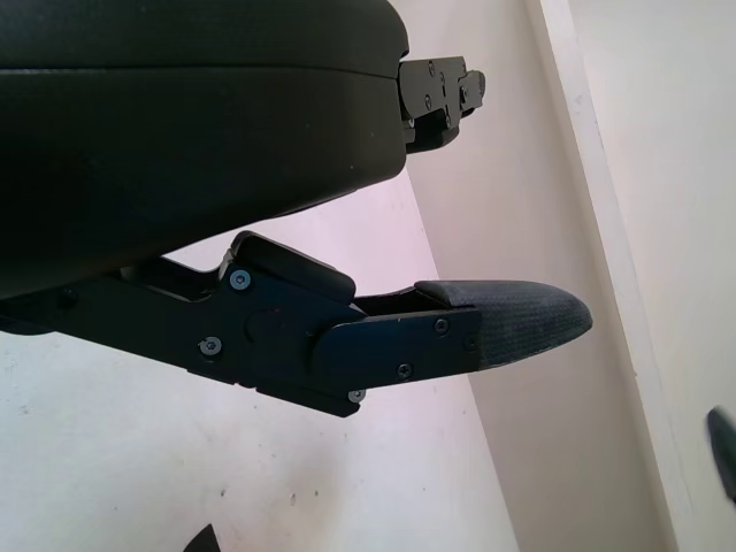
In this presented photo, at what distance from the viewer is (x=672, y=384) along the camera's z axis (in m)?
0.516

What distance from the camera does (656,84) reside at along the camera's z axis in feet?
1.483

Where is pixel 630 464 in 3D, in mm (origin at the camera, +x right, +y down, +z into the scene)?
(276, 201, 467)

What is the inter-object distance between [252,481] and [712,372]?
515mm

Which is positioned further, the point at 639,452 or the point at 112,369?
the point at 639,452

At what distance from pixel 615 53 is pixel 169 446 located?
52.6 centimetres

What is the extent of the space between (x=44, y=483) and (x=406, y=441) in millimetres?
272

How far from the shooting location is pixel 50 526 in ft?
0.460

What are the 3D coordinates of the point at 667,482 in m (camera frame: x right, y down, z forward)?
(0.298, 0.209, 0.444)

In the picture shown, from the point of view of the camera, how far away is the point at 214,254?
0.775 feet

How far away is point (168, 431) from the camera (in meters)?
0.183

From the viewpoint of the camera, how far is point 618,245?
398 mm

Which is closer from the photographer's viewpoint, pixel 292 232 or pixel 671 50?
pixel 292 232

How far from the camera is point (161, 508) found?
0.172 m

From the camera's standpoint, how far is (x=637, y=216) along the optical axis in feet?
1.600

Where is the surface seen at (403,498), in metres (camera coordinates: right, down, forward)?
(0.027, 0.173, 0.343)

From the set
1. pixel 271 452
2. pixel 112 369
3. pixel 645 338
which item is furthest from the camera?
pixel 645 338

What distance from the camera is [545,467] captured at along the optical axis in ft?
1.698

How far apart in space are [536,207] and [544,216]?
0.039 ft

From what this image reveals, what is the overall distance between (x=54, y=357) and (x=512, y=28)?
421 mm

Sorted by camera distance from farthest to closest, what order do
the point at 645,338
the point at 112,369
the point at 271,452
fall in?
1. the point at 645,338
2. the point at 271,452
3. the point at 112,369

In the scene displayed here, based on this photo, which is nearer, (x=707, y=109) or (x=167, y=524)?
(x=167, y=524)
